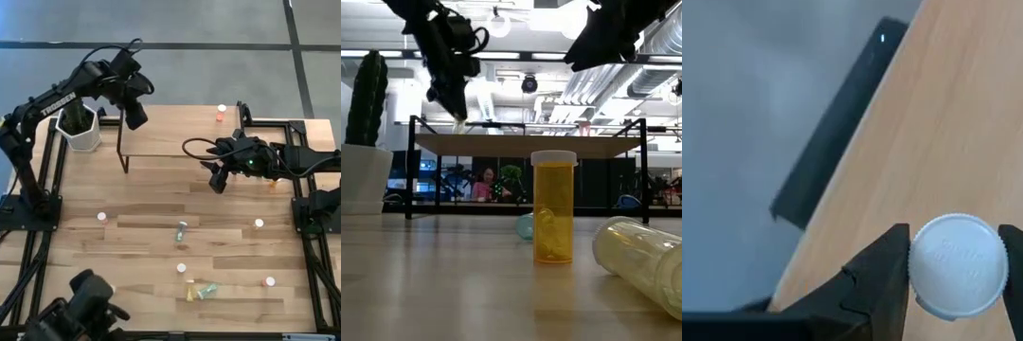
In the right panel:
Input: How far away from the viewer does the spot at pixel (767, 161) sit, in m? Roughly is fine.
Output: approximately 0.83 meters
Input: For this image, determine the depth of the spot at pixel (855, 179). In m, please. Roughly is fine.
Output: approximately 0.18 meters
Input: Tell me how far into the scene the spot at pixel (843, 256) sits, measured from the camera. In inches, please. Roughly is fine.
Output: approximately 7 inches
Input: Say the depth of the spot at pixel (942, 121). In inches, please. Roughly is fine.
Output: approximately 7 inches
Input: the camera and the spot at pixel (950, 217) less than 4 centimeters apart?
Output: no
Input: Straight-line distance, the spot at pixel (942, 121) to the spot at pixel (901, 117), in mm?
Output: approximately 21 millimeters
